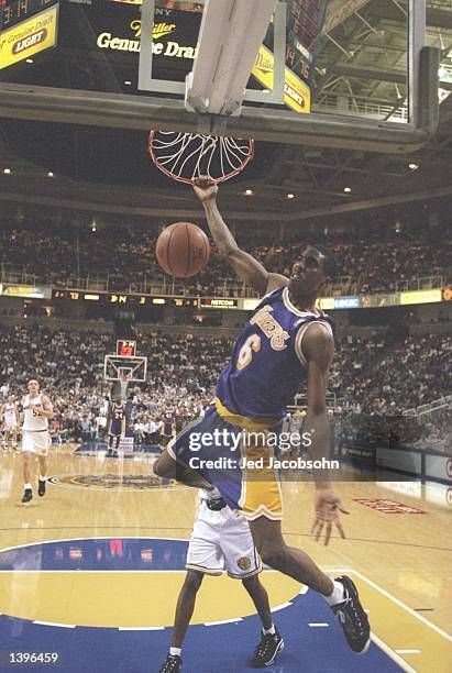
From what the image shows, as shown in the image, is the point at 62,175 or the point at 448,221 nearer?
the point at 62,175

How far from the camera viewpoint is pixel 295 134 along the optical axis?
2.98 metres

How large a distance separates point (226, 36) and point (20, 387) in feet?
19.5

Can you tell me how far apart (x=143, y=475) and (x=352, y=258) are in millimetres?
4739

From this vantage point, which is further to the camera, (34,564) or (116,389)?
(116,389)

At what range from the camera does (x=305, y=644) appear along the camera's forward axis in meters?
3.07

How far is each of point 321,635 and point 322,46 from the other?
322 centimetres

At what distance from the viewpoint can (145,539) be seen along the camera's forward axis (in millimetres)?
5082

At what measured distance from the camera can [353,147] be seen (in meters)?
3.15

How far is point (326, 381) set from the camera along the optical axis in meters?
2.59

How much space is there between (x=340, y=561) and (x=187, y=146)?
3102 mm

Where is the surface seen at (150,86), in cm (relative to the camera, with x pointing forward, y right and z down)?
(294, -35, -117)

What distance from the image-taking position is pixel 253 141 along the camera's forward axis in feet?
12.0

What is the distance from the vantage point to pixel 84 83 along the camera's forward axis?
2969 millimetres

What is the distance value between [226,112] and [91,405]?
544 centimetres

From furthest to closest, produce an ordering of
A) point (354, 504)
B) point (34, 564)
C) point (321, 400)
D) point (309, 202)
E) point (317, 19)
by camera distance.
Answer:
point (354, 504)
point (309, 202)
point (34, 564)
point (317, 19)
point (321, 400)

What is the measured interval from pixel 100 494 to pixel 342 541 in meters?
3.18

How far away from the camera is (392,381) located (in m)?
7.90

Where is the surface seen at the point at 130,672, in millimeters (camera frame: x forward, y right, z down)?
(2713, -413, 1449)

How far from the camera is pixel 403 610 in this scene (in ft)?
11.7

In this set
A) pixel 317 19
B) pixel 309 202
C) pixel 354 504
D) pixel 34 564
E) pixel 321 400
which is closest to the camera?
pixel 321 400

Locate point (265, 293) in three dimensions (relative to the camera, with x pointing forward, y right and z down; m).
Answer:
(3.12, 0.20, -0.22)
